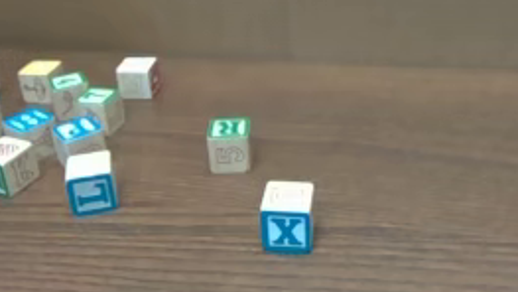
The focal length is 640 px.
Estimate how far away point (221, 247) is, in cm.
39.5
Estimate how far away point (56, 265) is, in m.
0.387
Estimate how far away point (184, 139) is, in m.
0.518
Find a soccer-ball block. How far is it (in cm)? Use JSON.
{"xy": [286, 216], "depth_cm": 37.6}
